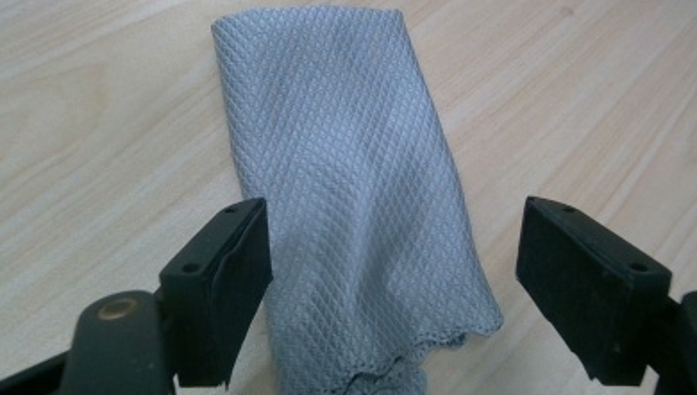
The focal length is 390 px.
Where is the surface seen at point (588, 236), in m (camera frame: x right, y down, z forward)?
(0.048, 0.008, 0.076)

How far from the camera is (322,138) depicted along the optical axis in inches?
5.26

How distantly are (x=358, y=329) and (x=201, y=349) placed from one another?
0.055 metres

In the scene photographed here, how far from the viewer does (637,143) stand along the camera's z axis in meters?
0.157

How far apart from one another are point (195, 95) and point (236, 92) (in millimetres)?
23

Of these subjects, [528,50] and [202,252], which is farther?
[528,50]

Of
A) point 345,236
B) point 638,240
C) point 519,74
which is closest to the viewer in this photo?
point 345,236

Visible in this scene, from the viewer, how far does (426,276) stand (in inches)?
4.79

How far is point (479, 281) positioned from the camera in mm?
122

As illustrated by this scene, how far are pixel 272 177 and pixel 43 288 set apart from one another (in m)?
0.079

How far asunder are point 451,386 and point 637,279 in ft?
0.251

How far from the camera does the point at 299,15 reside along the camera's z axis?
14.1 centimetres

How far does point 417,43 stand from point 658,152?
0.360ft

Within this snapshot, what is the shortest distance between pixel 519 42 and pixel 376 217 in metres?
0.111

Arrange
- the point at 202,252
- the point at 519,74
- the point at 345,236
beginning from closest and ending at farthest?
the point at 202,252, the point at 345,236, the point at 519,74

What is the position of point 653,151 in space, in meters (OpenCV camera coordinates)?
(0.126, -0.019, 0.156)

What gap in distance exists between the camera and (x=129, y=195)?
0.134m

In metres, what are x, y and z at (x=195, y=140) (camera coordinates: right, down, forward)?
(-0.056, -0.021, 0.142)

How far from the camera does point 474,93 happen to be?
158mm

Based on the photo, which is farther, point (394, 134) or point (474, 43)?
point (474, 43)

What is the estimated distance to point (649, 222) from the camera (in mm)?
146

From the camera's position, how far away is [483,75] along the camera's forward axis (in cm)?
16.1

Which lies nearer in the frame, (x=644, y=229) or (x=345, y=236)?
(x=345, y=236)
